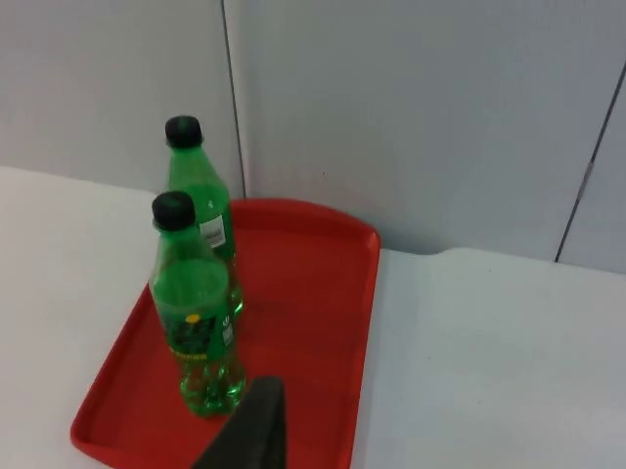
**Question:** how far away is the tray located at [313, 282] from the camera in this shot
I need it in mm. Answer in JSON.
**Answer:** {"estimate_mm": 692}

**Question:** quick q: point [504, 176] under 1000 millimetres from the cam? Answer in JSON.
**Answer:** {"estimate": true}

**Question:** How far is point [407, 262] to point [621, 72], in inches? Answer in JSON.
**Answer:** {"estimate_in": 11.7}

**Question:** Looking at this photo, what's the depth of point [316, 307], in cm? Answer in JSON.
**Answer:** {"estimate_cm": 66.4}

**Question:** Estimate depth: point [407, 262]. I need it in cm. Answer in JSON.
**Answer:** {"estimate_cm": 71.8}

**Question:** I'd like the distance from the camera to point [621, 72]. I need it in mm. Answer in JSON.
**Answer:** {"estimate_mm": 546}

